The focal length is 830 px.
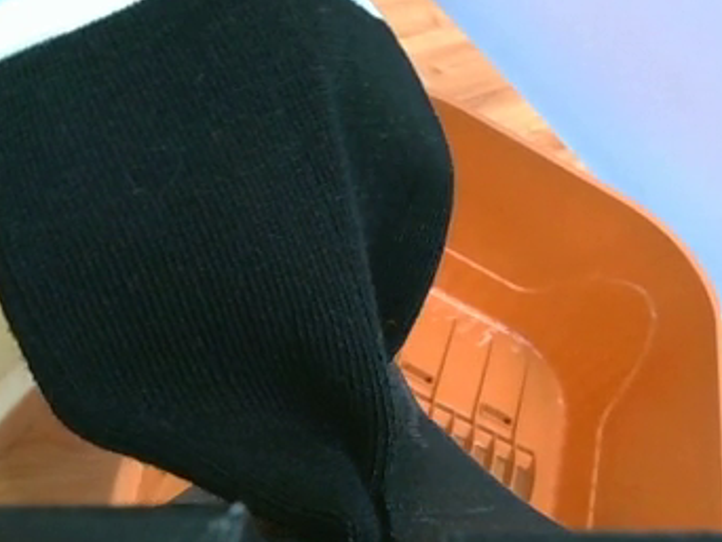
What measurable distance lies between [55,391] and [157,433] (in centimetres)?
1.2

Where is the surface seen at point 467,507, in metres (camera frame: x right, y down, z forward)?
(0.010, 0.023, 0.080)

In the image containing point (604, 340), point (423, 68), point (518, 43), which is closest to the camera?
point (604, 340)

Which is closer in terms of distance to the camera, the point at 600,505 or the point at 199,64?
the point at 199,64

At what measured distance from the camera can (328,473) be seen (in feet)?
0.29

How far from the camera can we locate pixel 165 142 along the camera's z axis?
90 mm

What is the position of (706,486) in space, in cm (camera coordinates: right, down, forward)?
(18.1, 11.3, 43.2)

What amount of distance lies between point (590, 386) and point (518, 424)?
0.191ft

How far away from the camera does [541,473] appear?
22.27 inches

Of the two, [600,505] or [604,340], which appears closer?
[600,505]

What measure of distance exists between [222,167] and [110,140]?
1.2 cm

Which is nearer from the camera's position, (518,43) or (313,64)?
(313,64)

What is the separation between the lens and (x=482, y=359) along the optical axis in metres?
0.60

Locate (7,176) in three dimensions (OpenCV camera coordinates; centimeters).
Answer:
(-3.6, -1.0, 8.4)

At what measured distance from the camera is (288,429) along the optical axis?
93mm

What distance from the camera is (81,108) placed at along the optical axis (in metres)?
0.09

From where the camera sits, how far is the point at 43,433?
1.520ft

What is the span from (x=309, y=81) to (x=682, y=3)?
2.653 ft

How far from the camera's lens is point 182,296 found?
9.0cm

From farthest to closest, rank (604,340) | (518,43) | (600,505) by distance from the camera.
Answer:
(518,43)
(604,340)
(600,505)

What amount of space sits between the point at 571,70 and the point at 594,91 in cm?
3.5

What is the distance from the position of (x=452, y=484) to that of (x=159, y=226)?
0.04m

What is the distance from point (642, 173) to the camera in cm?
88.5
